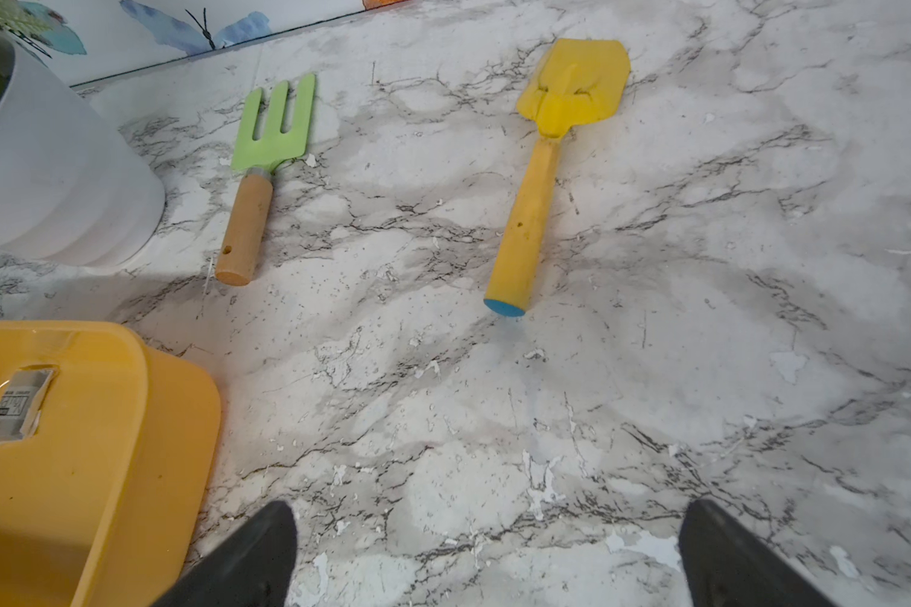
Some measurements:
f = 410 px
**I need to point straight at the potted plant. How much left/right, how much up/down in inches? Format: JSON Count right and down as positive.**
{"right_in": -11.2, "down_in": -1.5}

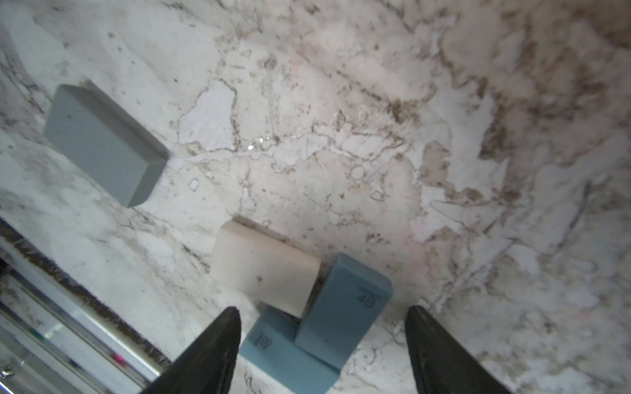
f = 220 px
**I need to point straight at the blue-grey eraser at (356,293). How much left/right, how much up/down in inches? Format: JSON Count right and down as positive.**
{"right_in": 0.6, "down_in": -0.6}

